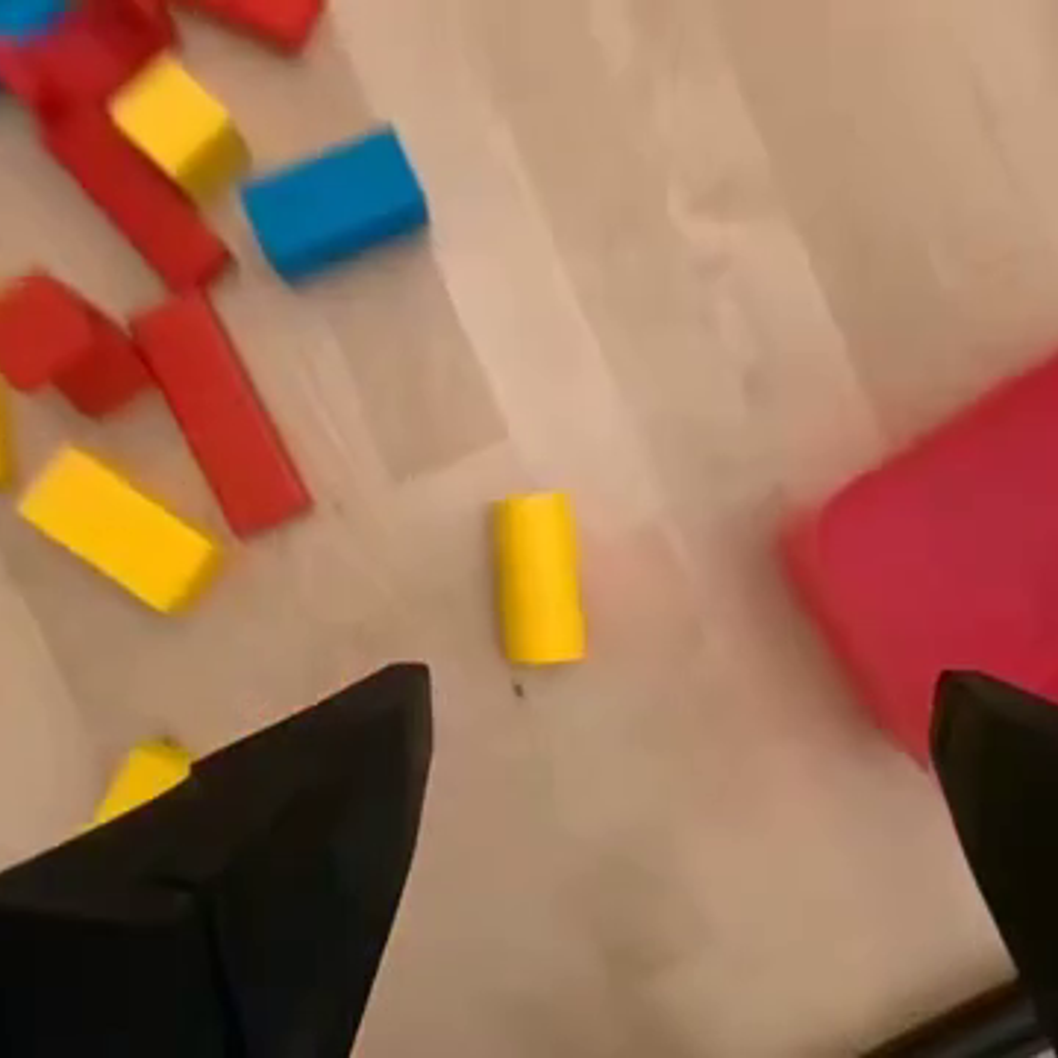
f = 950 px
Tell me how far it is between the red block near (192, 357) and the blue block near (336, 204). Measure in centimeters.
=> Approximately 7.7 cm
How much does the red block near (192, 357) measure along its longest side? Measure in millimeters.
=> Approximately 89 mm
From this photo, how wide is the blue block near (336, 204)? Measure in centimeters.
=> Approximately 3.5 cm
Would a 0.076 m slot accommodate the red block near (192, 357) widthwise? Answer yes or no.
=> Yes
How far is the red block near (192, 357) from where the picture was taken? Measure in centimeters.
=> Approximately 34.6 cm
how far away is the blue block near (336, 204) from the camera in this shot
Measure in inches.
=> Approximately 13.3 in
